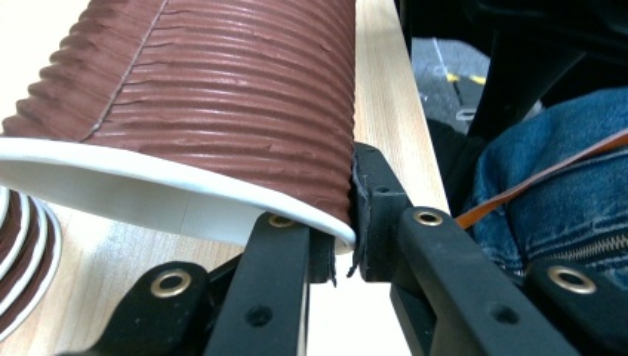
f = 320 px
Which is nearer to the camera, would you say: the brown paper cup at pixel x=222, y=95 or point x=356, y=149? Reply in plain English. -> In the comparison between the brown paper cup at pixel x=222, y=95 and point x=356, y=149, the closer to the camera is the brown paper cup at pixel x=222, y=95.
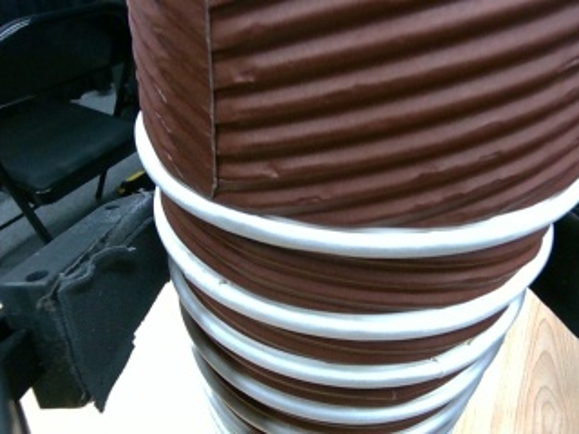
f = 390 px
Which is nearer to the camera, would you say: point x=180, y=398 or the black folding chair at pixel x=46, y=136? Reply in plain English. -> In the comparison between point x=180, y=398 and the black folding chair at pixel x=46, y=136, the closer to the camera is point x=180, y=398.
